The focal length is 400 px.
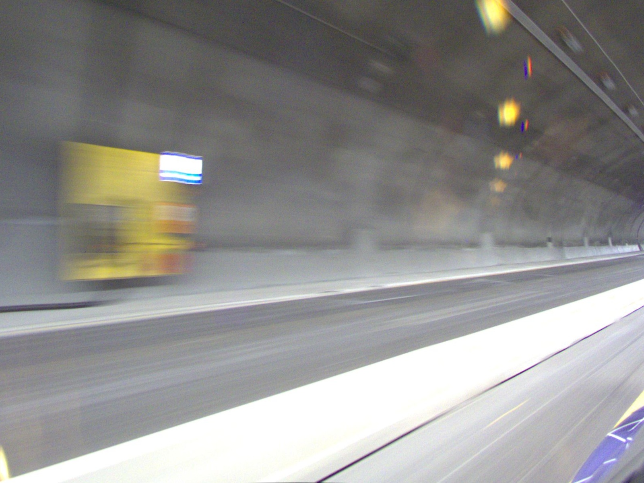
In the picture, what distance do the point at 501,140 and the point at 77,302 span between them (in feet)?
55.5

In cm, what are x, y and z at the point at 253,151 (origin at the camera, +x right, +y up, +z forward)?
(-183, 232, 1053)

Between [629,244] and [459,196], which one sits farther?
[629,244]

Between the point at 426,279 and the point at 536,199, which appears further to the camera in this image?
the point at 536,199

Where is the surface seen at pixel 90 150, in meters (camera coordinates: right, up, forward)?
(-4.42, 1.67, 7.39)

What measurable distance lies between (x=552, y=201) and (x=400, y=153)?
56.4 feet

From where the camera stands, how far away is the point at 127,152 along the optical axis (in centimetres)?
784

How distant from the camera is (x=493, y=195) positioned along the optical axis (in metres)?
20.8

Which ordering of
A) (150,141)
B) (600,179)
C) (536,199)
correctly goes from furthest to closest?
(600,179) > (536,199) > (150,141)

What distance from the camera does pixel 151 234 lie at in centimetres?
835

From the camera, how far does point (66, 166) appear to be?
775 centimetres

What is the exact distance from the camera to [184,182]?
26.7ft

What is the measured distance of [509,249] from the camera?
22807 mm

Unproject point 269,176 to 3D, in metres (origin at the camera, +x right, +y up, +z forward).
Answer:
(-1.48, 1.76, 11.15)

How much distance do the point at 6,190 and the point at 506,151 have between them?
18677 mm

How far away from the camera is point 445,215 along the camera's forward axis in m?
18.1

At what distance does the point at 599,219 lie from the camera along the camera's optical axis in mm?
36862

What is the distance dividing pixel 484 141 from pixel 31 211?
16179 mm

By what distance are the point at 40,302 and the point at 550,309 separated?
407 inches

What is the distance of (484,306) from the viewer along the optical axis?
899 cm

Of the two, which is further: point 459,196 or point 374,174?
point 459,196

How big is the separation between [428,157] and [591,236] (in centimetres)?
2782

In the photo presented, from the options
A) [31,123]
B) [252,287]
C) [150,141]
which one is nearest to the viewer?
[31,123]
